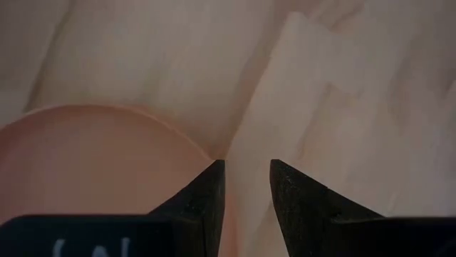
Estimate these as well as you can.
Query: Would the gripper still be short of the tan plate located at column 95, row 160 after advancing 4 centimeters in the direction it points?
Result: Yes
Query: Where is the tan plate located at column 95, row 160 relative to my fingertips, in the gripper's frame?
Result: Move the gripper 10.8 centimeters to the left, 2.2 centimeters down and 5.3 centimeters forward.
